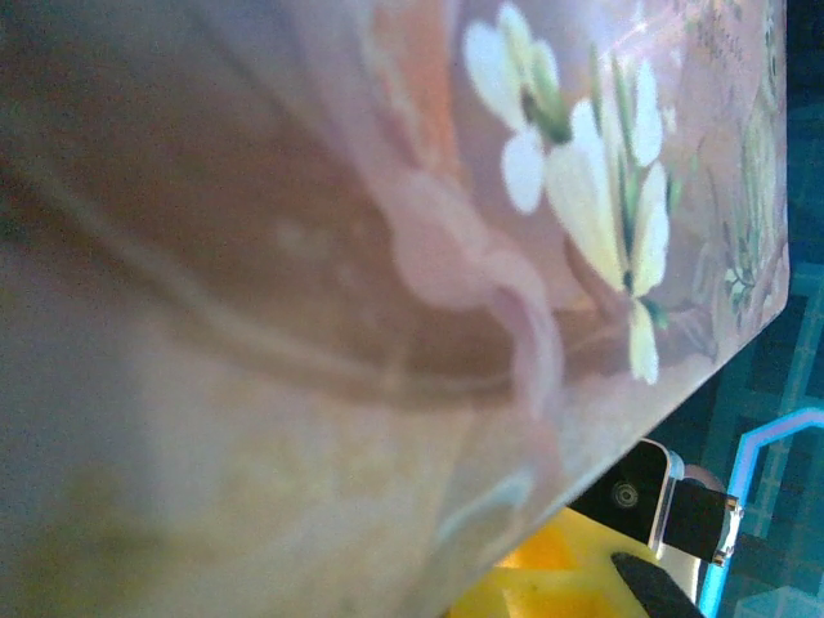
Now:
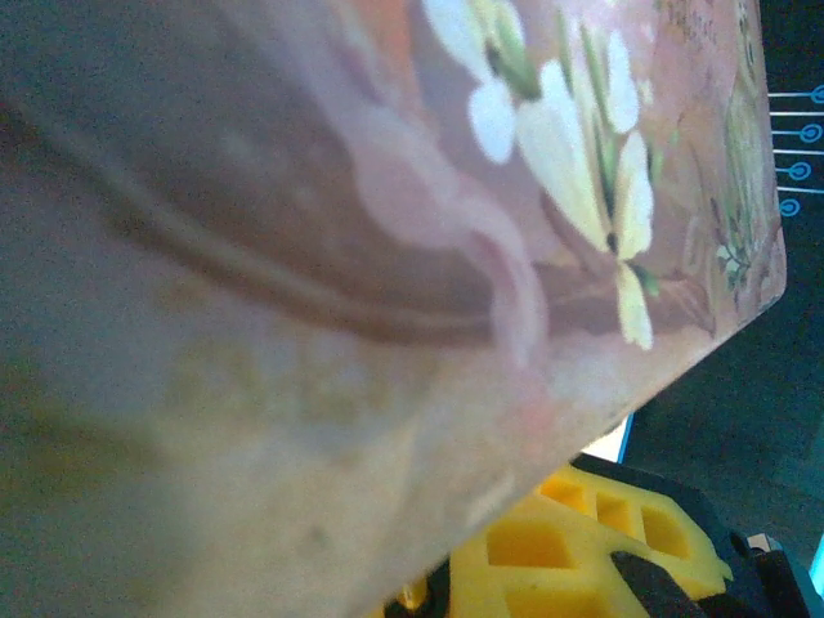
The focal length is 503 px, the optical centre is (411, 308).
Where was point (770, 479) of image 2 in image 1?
hidden
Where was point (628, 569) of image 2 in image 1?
on the gripper
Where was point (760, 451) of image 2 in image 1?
hidden
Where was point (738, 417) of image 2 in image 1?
hidden
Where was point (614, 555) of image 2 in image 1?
on the gripper
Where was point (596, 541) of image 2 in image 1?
on the gripper
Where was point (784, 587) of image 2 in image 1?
moved
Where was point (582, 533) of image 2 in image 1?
on the gripper
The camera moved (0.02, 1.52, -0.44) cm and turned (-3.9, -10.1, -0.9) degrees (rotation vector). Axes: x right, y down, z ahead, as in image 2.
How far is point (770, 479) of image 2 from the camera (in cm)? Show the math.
Match in image 1: hidden, so can't triangulate
Depth ≈ 54.4 cm
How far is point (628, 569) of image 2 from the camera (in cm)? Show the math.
Match in image 1: it moves with the camera, so can't triangulate
Depth ≈ 5.8 cm
